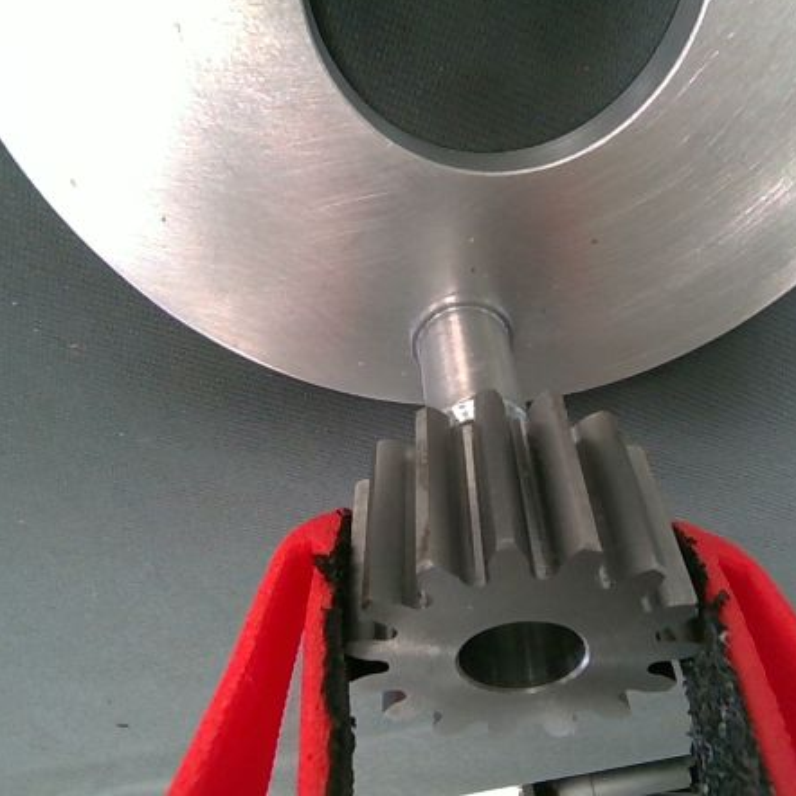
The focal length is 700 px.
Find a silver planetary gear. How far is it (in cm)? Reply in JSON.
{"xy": [526, 577], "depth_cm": 7.1}
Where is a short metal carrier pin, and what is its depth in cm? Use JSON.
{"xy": [463, 350], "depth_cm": 10.2}
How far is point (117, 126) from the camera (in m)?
0.090
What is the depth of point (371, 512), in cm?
8.1
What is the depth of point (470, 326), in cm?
10.5
